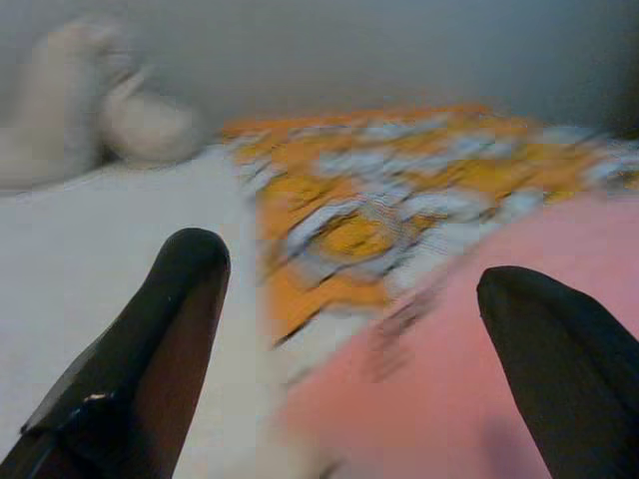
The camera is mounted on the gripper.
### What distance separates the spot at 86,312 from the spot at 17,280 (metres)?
0.148 metres

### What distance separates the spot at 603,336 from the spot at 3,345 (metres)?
0.523 metres

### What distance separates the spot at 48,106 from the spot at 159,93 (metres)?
0.234 metres

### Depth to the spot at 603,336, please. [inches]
2.7 inches

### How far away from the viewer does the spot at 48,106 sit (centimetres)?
84.6 centimetres

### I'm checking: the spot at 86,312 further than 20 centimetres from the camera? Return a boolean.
true

